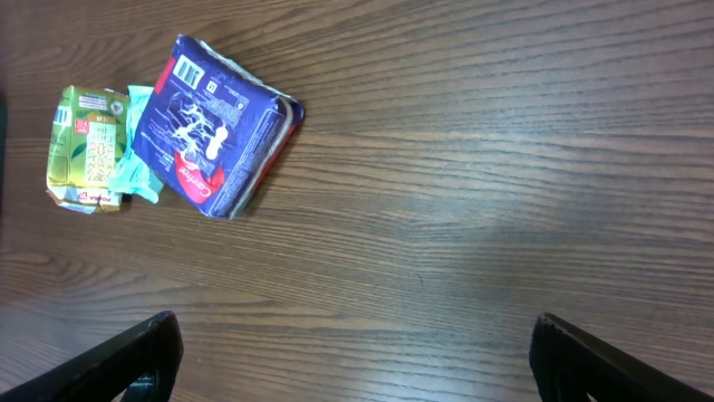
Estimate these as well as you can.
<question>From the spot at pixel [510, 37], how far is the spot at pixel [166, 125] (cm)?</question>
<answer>Approx. 29.9 cm</answer>
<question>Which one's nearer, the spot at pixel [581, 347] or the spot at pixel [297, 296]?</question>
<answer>The spot at pixel [581, 347]</answer>
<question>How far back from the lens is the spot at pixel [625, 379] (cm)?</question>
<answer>Approx. 6.3 cm</answer>
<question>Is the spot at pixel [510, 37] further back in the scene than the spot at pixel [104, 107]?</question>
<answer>Nope</answer>
